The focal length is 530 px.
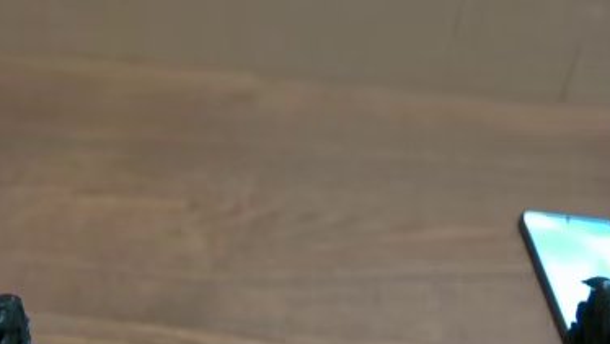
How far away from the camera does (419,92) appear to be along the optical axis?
624mm

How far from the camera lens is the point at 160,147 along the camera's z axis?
1.575 feet

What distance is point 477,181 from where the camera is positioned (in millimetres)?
478

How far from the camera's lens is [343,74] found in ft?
2.07

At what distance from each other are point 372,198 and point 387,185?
0.083 ft

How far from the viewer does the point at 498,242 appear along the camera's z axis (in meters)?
0.41

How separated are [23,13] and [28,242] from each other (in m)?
0.35

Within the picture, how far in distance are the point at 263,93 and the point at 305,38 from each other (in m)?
0.09

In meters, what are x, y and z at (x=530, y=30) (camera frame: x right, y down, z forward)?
(0.255, -0.161, 0.597)

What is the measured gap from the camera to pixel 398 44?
0.61 metres

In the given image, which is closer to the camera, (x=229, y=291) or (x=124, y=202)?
(x=229, y=291)

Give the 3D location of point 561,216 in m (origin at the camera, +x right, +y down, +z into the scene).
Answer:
(0.206, 0.035, 0.434)

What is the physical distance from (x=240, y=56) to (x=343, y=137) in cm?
18.2

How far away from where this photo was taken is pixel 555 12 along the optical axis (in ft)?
1.92

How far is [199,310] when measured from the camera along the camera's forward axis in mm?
333

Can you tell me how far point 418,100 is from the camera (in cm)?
60.7

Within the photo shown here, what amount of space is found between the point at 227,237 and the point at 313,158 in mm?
131

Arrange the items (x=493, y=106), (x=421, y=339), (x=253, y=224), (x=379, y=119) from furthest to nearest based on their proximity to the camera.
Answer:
(x=493, y=106), (x=379, y=119), (x=253, y=224), (x=421, y=339)

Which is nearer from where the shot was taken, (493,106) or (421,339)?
(421,339)

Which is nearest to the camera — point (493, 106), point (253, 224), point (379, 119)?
point (253, 224)

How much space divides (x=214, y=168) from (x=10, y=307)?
0.37 meters

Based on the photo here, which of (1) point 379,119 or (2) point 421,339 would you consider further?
(1) point 379,119

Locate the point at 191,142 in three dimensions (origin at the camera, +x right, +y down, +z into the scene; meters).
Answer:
(-0.106, -0.028, 0.490)
